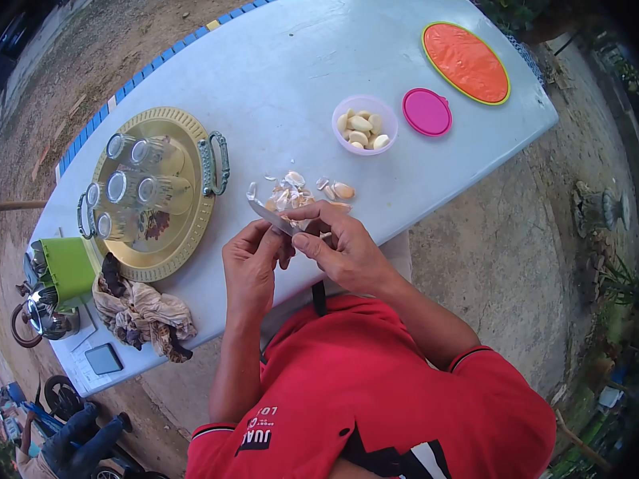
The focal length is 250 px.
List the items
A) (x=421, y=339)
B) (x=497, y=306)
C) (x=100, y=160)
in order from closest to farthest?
1. (x=421, y=339)
2. (x=100, y=160)
3. (x=497, y=306)

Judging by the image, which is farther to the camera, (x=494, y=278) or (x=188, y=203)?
(x=494, y=278)

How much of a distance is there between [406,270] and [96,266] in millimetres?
715

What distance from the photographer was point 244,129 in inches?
14.84

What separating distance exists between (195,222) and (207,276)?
3.87 inches

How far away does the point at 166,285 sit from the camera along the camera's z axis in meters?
0.39

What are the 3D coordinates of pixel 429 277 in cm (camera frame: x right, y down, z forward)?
(51.0, 17.3, 105.1)

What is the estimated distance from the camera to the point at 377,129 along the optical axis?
35.7cm

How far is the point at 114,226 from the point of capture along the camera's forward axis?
38.0 cm

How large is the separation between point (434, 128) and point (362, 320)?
362 millimetres

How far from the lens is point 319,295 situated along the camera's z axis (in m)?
0.46

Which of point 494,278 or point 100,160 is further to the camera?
point 494,278

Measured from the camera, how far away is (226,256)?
0.913 ft

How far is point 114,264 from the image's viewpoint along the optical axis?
352mm

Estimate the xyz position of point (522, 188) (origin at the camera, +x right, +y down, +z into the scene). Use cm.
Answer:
(117.4, -30.1, 102.8)

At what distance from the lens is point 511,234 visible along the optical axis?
1.02m

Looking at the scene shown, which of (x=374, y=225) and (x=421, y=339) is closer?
(x=421, y=339)

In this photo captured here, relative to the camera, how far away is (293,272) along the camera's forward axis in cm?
40.3

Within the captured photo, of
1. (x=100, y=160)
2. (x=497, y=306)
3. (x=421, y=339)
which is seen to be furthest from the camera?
(x=497, y=306)

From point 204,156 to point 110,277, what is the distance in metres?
0.30

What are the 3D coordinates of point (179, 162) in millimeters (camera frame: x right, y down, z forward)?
(-247, -141, 373)

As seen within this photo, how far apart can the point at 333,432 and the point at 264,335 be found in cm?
32.8

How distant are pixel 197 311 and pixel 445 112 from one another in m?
0.58
